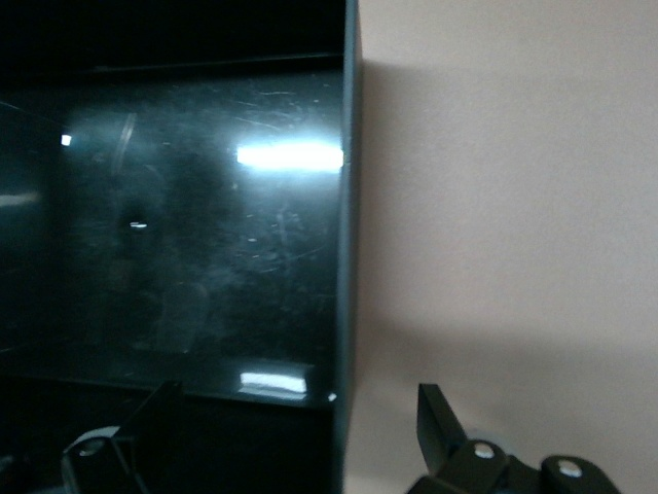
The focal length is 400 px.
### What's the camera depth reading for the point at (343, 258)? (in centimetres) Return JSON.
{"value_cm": 15.8}

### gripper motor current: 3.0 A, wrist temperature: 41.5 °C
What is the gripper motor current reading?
The gripper motor current is 3.0 A.

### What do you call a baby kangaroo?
A joey

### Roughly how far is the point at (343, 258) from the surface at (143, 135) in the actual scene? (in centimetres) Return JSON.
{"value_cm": 19.8}

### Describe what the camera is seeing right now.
A dark, glossy container or panel with a raised edge fills the left side, with scuffs and bright light reflections on it. The right side is a plain pale beige surface with soft shadows. Black gripper parts with silver screws poke in along the bottom.

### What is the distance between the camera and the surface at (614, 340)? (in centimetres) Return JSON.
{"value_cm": 21.9}

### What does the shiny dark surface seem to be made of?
It looks like glossy black plastic.

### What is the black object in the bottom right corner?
Part of the robot's gripper

